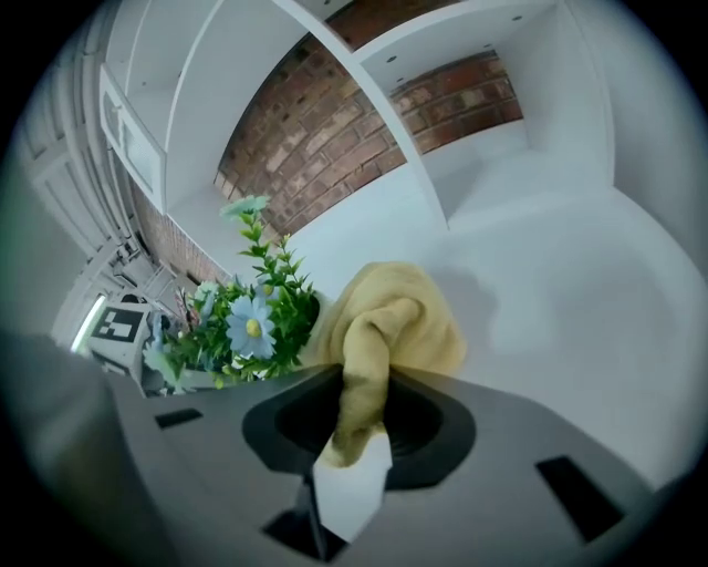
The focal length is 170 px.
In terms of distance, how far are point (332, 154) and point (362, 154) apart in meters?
0.097

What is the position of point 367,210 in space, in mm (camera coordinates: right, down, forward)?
(25, -180, 400)

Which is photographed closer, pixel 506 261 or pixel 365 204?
pixel 506 261

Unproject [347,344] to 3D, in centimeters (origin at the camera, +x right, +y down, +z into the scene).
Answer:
(-0.6, 3.8, 9.8)

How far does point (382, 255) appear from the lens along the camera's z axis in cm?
27.9

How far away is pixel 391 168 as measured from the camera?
0.441 meters

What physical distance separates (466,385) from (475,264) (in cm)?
15.2

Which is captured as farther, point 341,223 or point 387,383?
point 341,223

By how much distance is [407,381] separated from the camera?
7.7 cm

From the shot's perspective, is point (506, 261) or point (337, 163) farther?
point (337, 163)

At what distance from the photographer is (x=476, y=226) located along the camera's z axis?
199mm

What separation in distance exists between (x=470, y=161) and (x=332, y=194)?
0.444m

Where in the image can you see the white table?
[574,298]

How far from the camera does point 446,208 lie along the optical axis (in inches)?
9.58

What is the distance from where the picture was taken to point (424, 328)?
0.365 feet

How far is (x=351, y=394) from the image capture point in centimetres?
9.0

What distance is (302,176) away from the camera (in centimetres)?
52.6

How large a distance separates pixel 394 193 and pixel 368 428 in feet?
1.416
